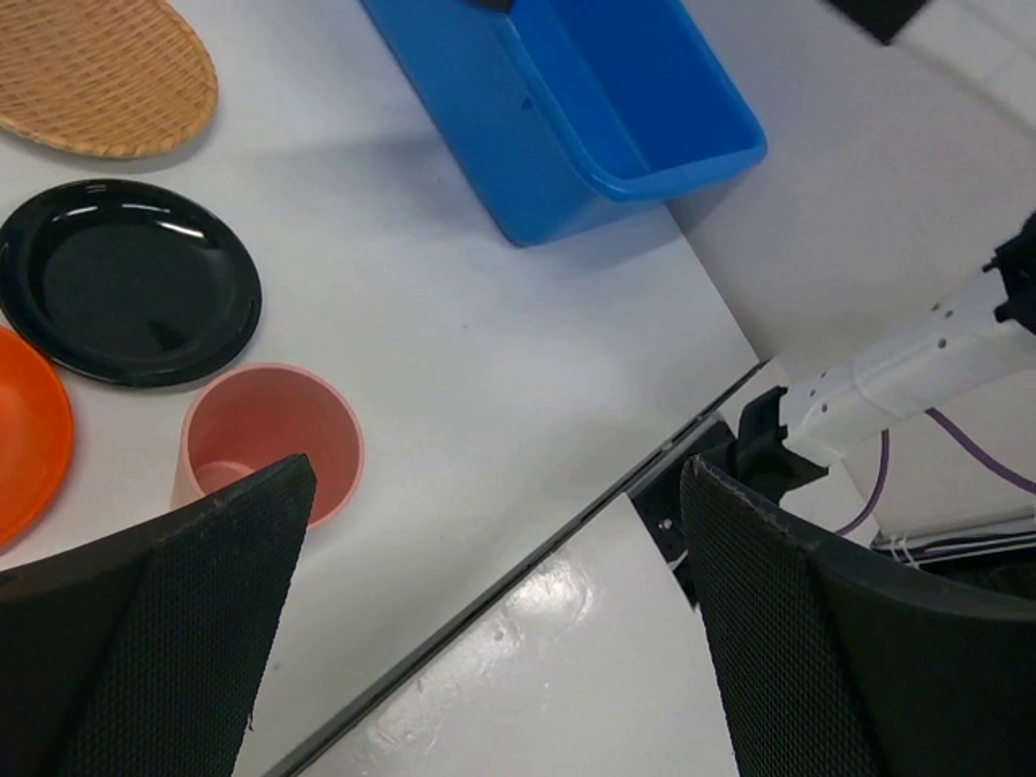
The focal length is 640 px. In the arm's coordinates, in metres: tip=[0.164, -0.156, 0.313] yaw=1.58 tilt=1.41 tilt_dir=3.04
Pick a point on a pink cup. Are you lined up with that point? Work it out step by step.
Pink cup: pixel (261, 413)
Spot straight below the gripper: (214, 622)
Offset right in the picture ≈ -0.013 m, after correcting for the viewing angle (in raw pixels, the point is right of the landing spot)
Offset up in the picture ≈ 0.100 m
Picture right, in the arm's axes = (cos(yaw), sin(yaw)) = (cos(1.58), sin(1.58)) = (-0.009, 1.000)
Picture up, in the arm's axes = (-sin(yaw), cos(yaw)) = (-1.000, -0.009)
Move = offset right × picture right + offset up × picture up = -0.013 × (-0.009, 1.000) + 0.100 × (-1.000, -0.009) = (-0.100, -0.014) m
New position = tip + move = (0.164, -0.156) + (-0.100, -0.014) = (0.064, -0.170) m
Length of the move = √((-0.100)² + (-0.014)²) = 0.101 m
Lined up (within 0.02 m)? 0.101 ≥ 0.02, so no
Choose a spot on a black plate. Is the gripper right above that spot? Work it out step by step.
Black plate: pixel (127, 282)
Spot straight below the gripper: (214, 622)
Offset right in the picture ≈ -0.100 m
Offset up in the picture ≈ 0.199 m
Picture right, in the arm's axes = (cos(yaw), sin(yaw)) = (cos(1.58), sin(1.58)) = (-0.009, 1.000)
Picture up, in the arm's axes = (-sin(yaw), cos(yaw)) = (-1.000, -0.009)
Move = offset right × picture right + offset up × picture up = -0.100 × (-0.009, 1.000) + 0.199 × (-1.000, -0.009) = (-0.198, -0.102) m
New position = tip + move = (0.164, -0.156) + (-0.198, -0.102) = (-0.034, -0.258) m
Length of the move = √((-0.198)² + (-0.102)²) = 0.223 m
Lined up (within 0.02 m)? 0.223 ≥ 0.02, so no
